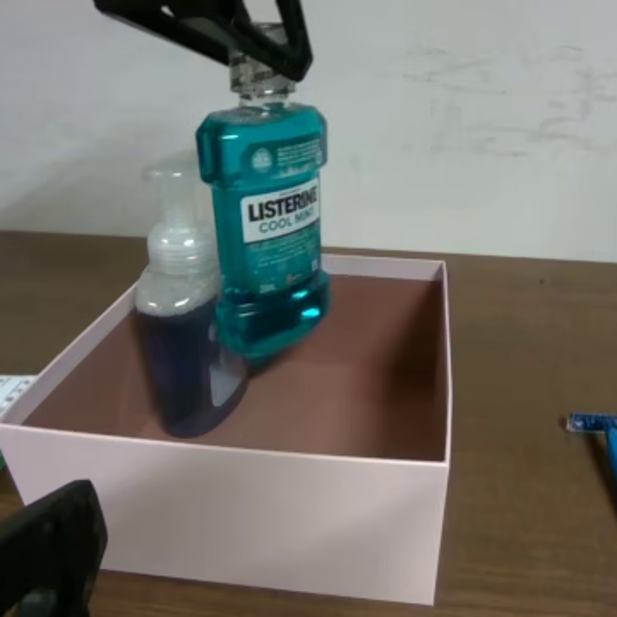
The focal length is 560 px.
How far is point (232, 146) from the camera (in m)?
0.259
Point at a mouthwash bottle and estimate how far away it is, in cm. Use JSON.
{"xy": [263, 137], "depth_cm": 26.5}
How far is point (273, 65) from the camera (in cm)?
25.6
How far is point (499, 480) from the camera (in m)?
0.331
